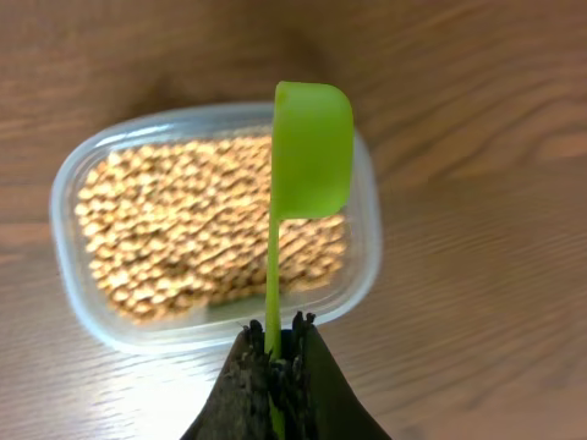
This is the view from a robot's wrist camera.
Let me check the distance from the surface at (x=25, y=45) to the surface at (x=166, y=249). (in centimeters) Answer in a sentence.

Taking depth into account, the surface at (x=25, y=45) and the surface at (x=166, y=249) are 16.2 cm apart.

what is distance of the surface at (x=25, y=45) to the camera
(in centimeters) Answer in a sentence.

The distance between the lens and the surface at (x=25, y=45) is 23.6 cm.

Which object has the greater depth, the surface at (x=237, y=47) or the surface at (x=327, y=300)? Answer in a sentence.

Seen from the camera, of the surface at (x=237, y=47) and the surface at (x=327, y=300) the further one is the surface at (x=237, y=47).

